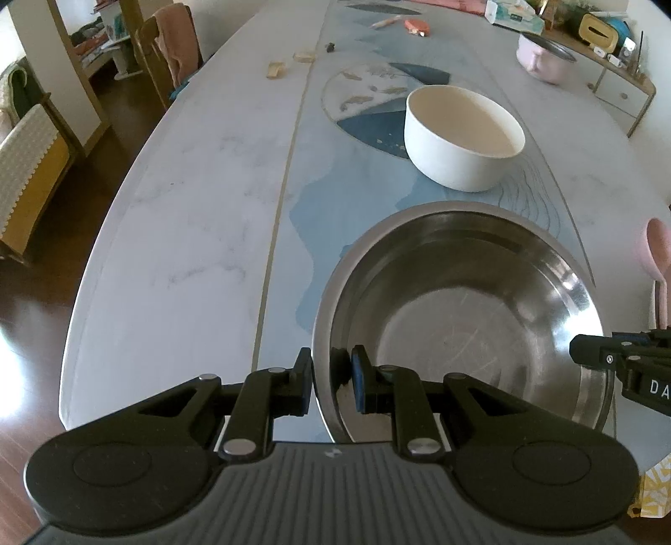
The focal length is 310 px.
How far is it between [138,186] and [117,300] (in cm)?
13.3

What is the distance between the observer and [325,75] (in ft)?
1.21

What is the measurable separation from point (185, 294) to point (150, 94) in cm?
247.6

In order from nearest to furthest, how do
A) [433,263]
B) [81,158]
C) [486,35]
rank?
[433,263] → [486,35] → [81,158]

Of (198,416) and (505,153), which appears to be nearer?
(198,416)

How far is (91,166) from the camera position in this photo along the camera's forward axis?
1.44 meters

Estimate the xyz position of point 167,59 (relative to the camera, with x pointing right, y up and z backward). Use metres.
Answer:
(-0.574, 0.763, -0.783)

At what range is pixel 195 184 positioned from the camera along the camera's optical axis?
0.28 metres

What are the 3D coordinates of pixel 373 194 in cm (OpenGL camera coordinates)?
(3.5, 7.3, -26.4)

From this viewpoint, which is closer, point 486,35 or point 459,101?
point 459,101

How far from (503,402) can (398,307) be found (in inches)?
4.54

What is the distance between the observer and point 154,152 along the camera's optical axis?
0.30m

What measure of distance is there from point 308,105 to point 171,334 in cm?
29.0

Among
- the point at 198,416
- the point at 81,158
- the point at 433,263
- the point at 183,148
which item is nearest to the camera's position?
the point at 198,416

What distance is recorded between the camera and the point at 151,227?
255mm

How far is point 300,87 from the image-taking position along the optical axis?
353 millimetres

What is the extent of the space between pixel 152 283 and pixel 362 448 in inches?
9.10

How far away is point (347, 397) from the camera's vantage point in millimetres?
142

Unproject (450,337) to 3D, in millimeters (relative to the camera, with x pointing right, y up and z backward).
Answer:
(73, -37, -183)

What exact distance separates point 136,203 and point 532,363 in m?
0.37

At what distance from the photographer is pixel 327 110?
0.33m

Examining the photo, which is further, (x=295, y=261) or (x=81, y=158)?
(x=81, y=158)

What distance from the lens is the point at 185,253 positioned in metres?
0.24
